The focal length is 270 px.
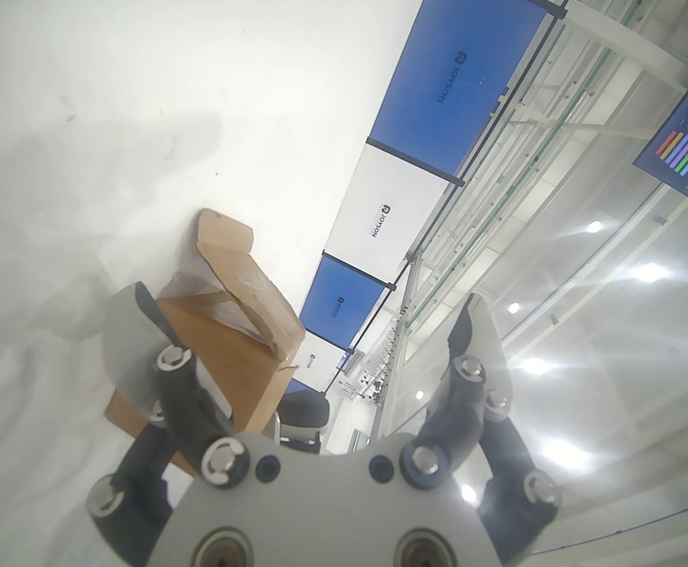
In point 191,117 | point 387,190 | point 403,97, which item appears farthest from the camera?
point 387,190

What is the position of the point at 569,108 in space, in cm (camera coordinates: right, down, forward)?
(360.2, -278.2, 413.9)

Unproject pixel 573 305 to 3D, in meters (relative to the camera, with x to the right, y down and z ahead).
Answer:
(3.556, 0.349, 4.171)

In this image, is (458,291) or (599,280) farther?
(458,291)

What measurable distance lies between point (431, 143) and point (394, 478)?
120.77 inches

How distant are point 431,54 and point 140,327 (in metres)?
3.161

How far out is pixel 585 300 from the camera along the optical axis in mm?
4046

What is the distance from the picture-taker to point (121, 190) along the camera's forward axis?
94 mm

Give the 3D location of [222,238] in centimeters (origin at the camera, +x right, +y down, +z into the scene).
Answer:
(-7.4, -2.7, 15.9)

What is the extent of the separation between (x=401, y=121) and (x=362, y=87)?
2769 mm

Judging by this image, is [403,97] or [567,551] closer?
[403,97]

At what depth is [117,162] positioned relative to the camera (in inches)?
3.47

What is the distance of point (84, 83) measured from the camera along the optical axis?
0.066 meters

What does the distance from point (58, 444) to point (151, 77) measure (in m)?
0.177

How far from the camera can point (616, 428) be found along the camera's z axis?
158.23 inches

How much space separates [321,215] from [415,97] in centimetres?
275.3

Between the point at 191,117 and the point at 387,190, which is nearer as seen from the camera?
the point at 191,117

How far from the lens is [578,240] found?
4233 mm

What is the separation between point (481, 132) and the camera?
2.507m

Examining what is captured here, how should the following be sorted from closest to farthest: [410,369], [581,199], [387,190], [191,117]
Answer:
[191,117], [387,190], [581,199], [410,369]

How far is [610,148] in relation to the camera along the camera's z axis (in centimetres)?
394.2

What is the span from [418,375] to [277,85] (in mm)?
7211

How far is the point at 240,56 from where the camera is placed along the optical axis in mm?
116
